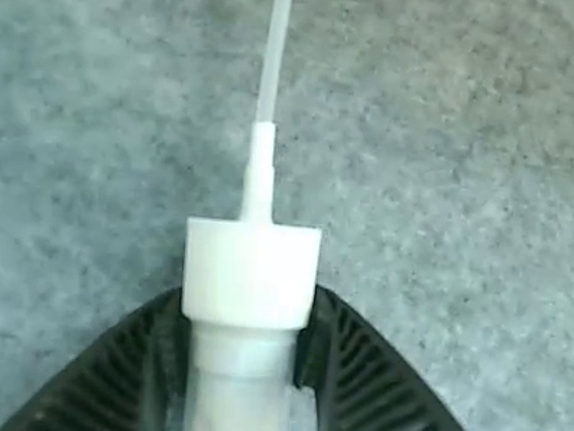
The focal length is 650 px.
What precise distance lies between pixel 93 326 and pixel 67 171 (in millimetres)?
35

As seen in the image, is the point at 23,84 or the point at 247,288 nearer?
the point at 247,288

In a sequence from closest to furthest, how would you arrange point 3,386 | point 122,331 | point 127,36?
point 122,331, point 3,386, point 127,36

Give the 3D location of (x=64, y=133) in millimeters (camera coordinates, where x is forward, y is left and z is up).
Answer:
(147, 51, 19)

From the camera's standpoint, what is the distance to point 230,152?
162 millimetres

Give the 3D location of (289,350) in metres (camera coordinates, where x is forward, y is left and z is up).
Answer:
(0.121, -0.001, -0.025)

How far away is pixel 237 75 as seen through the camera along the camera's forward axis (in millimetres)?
166

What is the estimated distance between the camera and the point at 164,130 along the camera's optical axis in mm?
157

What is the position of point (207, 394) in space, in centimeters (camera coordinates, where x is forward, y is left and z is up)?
(11.8, 1.4, -3.2)

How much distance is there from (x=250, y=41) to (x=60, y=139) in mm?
56

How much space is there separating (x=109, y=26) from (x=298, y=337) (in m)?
0.088

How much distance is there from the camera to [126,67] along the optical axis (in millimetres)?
155

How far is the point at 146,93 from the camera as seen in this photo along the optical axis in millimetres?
156

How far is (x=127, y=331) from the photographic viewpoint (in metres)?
0.112

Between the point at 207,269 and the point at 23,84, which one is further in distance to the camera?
the point at 23,84

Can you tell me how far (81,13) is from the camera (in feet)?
0.503

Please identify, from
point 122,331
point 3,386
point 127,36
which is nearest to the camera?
point 122,331

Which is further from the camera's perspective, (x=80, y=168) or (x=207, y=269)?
(x=80, y=168)

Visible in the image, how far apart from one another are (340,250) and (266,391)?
58 millimetres

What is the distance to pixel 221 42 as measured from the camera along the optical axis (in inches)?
6.53

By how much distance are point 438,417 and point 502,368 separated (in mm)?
93

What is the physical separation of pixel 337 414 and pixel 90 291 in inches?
2.78

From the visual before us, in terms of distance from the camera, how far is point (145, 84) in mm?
157
